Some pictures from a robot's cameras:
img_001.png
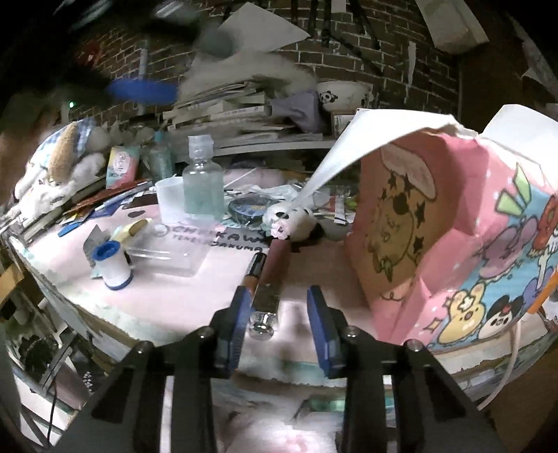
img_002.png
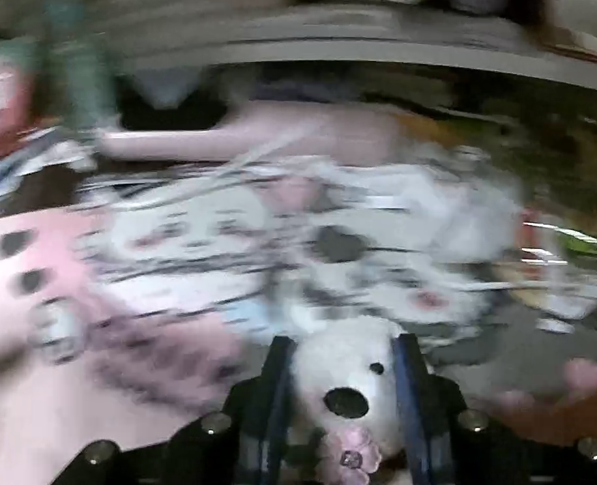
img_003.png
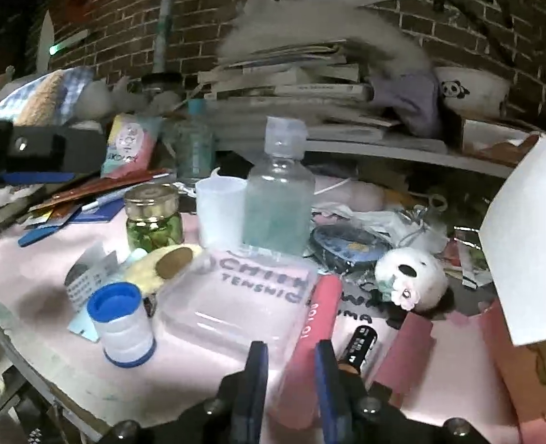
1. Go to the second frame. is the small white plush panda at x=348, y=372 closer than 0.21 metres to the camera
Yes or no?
Yes.
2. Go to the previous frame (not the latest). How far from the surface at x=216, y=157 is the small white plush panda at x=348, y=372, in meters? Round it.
0.17 metres.
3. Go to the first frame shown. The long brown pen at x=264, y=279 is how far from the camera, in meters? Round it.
0.15 metres.
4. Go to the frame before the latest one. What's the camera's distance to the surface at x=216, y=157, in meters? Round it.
0.24 metres.
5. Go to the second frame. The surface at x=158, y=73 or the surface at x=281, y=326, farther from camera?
The surface at x=158, y=73.
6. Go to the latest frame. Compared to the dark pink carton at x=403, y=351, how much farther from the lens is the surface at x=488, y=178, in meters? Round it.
0.21 metres.
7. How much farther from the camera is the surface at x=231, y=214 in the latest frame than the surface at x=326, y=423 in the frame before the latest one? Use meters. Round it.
0.12 metres.
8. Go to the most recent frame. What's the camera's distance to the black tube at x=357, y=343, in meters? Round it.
0.14 metres.
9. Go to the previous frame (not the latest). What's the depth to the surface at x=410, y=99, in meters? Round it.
0.28 metres.
